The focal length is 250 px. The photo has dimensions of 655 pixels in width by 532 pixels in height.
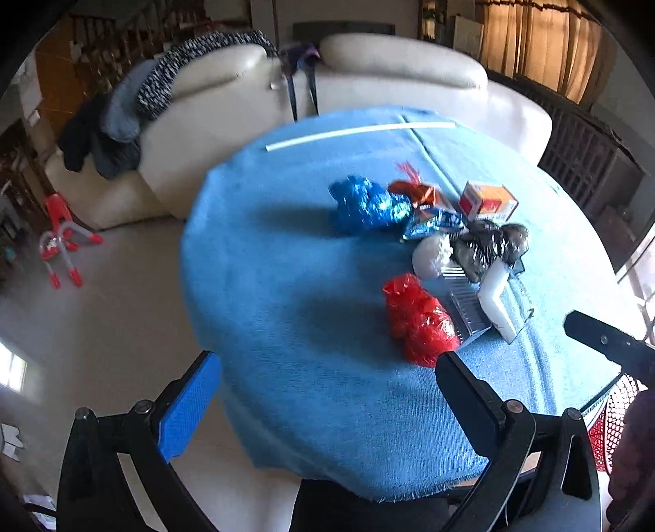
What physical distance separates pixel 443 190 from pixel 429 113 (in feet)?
1.598

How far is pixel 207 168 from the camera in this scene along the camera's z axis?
893 mm

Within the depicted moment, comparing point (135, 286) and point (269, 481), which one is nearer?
point (269, 481)

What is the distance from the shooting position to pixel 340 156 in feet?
1.554

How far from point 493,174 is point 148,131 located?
1190mm

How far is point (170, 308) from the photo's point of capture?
0.992m

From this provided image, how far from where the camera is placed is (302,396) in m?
0.206

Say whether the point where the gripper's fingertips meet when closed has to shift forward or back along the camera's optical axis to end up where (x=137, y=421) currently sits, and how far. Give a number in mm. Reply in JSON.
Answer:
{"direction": "back", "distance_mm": 76}

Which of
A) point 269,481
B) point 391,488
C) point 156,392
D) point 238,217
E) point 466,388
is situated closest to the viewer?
point 466,388

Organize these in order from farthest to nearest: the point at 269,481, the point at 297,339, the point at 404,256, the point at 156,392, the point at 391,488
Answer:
1. the point at 156,392
2. the point at 269,481
3. the point at 404,256
4. the point at 297,339
5. the point at 391,488

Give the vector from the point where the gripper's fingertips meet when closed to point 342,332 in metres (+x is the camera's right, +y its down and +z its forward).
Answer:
(0.015, 0.016, 0.109)

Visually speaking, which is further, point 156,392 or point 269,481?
point 156,392

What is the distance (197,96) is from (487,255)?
3.183 feet

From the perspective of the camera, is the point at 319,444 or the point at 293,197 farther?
the point at 293,197

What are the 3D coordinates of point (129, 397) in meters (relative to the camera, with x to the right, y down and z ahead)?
(-0.839, 0.500, 0.740)

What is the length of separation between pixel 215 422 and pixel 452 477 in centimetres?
85.7

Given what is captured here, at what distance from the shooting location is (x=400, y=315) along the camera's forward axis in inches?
8.24

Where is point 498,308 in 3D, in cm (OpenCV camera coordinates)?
(14.9, 2.4, 18.2)

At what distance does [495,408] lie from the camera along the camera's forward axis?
0.201 ft

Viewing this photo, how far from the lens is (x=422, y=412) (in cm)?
18.9

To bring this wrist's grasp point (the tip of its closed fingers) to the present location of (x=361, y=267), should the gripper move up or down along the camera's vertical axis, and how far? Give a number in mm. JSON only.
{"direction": "up", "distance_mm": 50}

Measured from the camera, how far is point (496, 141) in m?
0.582

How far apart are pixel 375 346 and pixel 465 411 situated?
0.502 ft

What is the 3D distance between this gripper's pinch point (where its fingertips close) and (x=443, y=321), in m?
0.105

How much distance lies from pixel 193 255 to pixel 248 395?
0.208m

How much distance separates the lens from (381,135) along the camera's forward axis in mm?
534

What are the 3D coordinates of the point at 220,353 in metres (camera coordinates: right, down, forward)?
(-0.110, 0.075, 0.236)
